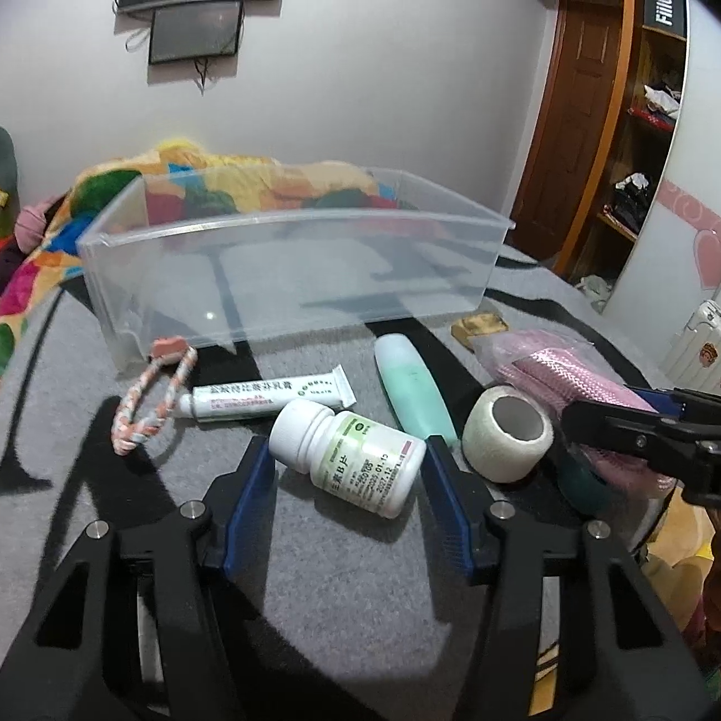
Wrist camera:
Prompt: In the picture, would the white plastic pill bottle be moved right or left to get to the white tube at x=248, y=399?
Response: Left.

Prompt: Does the white plastic pill bottle span less than 1.5 cm in width? Answer yes or no.
Response: No.

